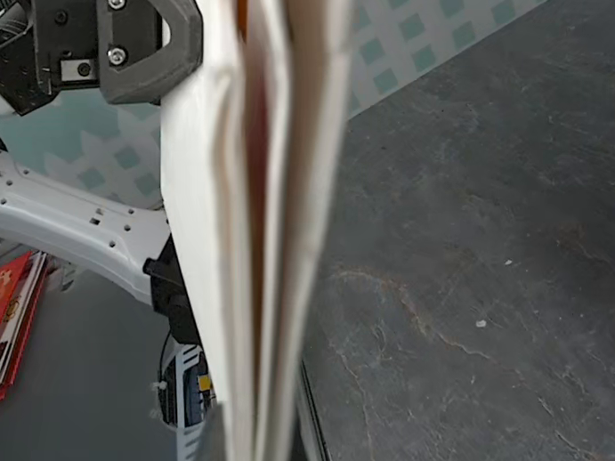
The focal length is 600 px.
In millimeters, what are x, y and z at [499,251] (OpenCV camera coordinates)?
(167, 11, 561)

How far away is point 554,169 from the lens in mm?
590

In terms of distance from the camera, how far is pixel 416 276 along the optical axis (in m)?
0.585

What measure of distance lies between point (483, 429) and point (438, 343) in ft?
0.246

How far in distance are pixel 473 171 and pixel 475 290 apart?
5.40 inches

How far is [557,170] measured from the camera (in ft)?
1.923

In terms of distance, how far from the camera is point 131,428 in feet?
2.037

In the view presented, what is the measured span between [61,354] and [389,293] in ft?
1.368

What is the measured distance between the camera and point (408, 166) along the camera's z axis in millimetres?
681

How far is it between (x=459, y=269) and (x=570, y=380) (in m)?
0.128

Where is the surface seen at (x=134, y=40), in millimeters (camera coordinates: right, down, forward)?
(-73, -75, 236)

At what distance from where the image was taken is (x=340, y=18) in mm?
68

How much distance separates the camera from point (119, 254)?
50.6 centimetres

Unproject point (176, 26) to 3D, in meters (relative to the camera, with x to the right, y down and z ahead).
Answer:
(-0.049, -0.071, 0.210)

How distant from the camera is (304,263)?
0.071 meters

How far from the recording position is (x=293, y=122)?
0.232 feet
